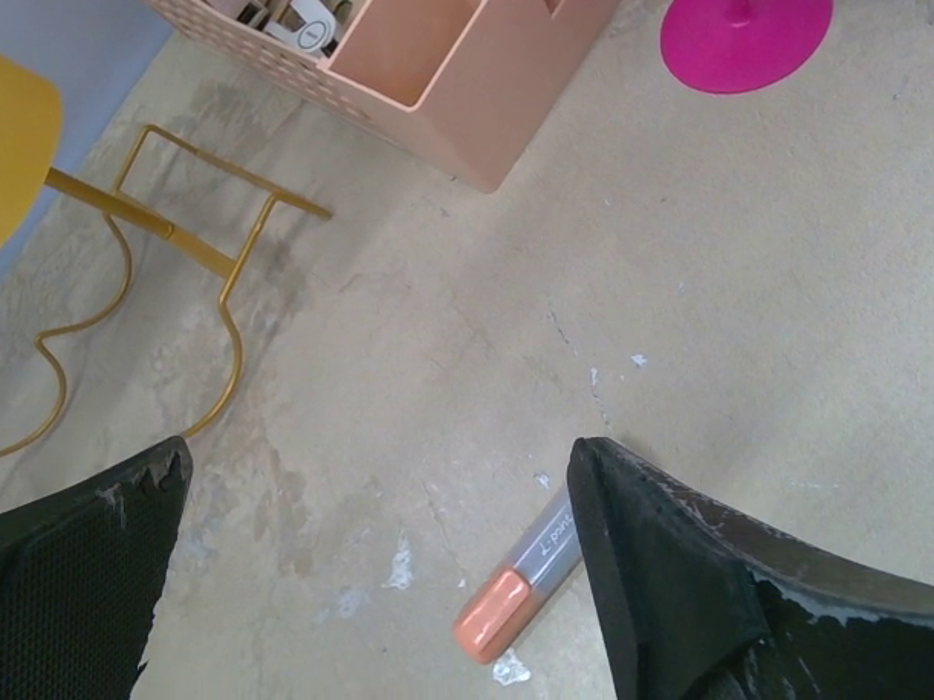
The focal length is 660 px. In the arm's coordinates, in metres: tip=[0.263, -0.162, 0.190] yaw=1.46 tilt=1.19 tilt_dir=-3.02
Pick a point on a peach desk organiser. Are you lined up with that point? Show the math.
Peach desk organiser: pixel (451, 66)
Spot straight below the gripper: (599, 497)
Offset right in the picture ≈ -0.027 m
Offset up in the picture ≈ 0.176 m
Picture right, in the arm's axes = (cos(yaw), sin(yaw)) = (cos(1.46), sin(1.46)) = (0.111, 0.994)
Picture up, in the arm's axes = (-sin(yaw), cos(yaw)) = (-0.994, 0.111)
Move = offset right × picture right + offset up × picture up = -0.027 × (0.111, 0.994) + 0.176 × (-0.994, 0.111) = (-0.178, -0.007) m
Target = tip + move = (0.263, -0.162) + (-0.178, -0.007) = (0.085, -0.169) m
Length of the move = √((-0.178)² + (-0.007)²) = 0.178 m
Lined up (within 0.02 m)? 0.178 ≥ 0.02, so no
